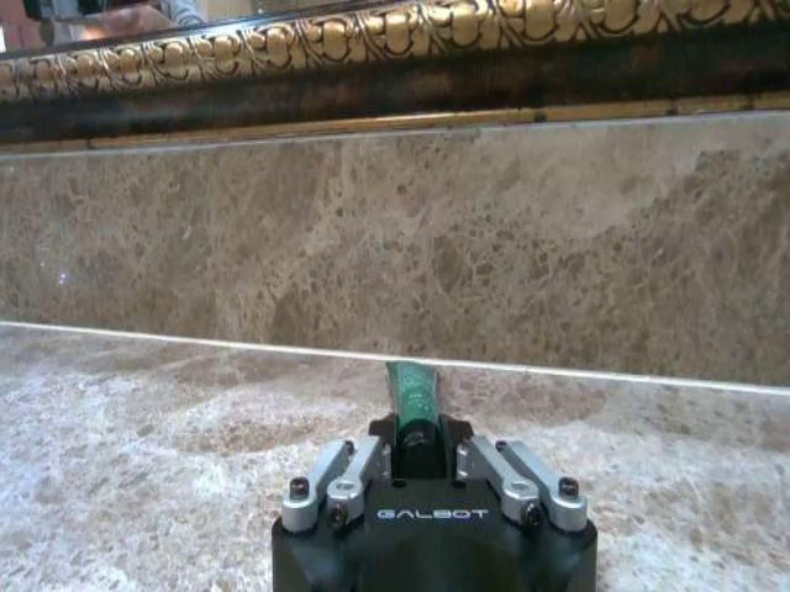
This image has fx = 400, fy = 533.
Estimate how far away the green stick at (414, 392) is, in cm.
23.6
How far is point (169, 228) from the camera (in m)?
0.325
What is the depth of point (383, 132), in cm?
26.4
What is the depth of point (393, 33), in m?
0.234
